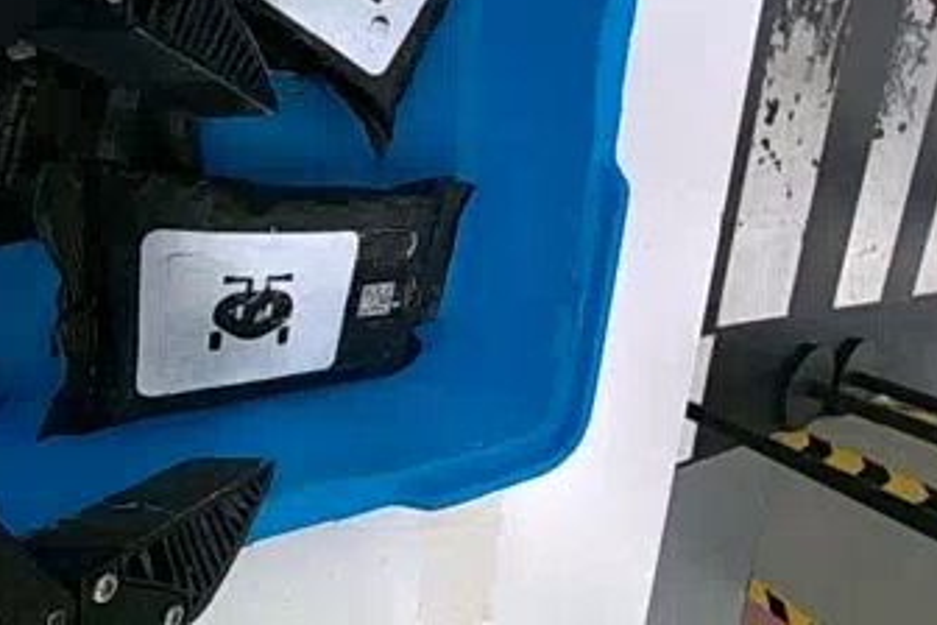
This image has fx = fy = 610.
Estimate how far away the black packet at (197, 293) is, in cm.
20.4
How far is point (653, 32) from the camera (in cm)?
31.8
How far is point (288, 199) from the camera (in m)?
0.193
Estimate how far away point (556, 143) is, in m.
0.234
